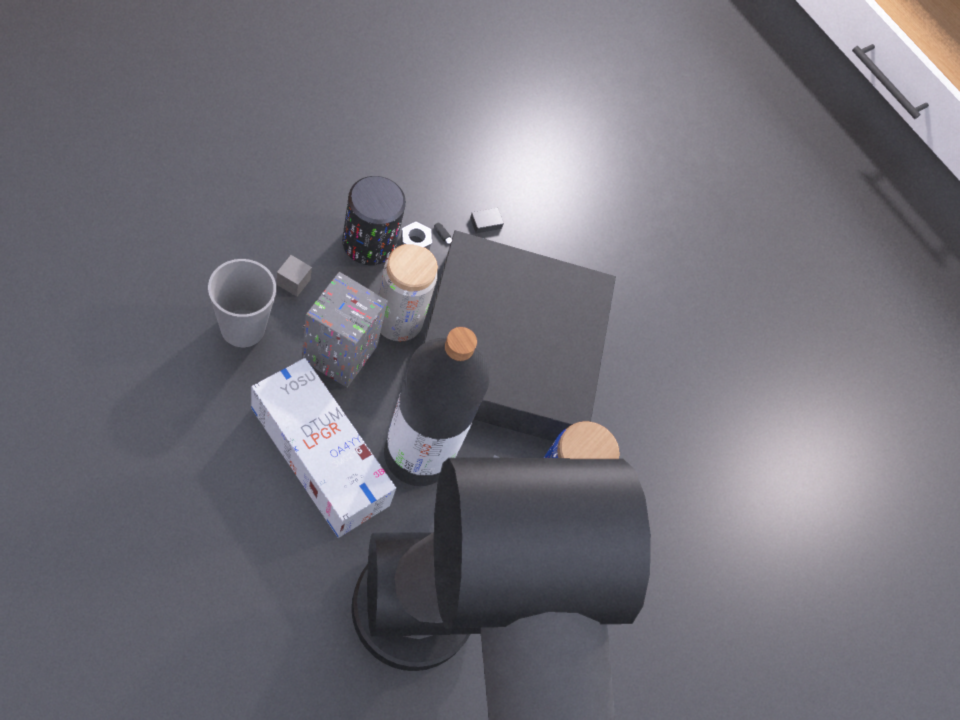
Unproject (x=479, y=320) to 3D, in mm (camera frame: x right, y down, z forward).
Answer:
(-1, -51, 1363)

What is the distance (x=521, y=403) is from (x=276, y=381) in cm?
30.1

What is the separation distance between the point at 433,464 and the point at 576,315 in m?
0.295

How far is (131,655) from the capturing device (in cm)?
116.4

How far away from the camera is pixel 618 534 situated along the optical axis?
2.143 feet

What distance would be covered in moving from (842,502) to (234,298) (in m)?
0.843

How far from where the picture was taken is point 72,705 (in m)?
1.131

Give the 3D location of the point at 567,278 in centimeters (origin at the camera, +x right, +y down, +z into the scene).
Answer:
(11.7, -10.9, 141.7)

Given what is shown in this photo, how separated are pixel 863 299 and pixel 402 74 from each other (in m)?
0.766

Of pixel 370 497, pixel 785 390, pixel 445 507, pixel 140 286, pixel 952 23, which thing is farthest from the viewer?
pixel 952 23

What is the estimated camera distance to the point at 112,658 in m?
1.159

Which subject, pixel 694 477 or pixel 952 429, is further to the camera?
pixel 952 429

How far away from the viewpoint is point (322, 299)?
1.262 meters

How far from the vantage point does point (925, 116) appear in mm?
1558

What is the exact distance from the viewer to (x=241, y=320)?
1266 millimetres

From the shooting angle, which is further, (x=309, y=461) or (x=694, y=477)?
(x=694, y=477)

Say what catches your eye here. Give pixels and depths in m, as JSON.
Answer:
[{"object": "block", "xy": [486, 220], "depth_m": 1.492}, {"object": "bottle", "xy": [436, 406], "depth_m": 1.107}]

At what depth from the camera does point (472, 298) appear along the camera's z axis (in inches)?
54.14
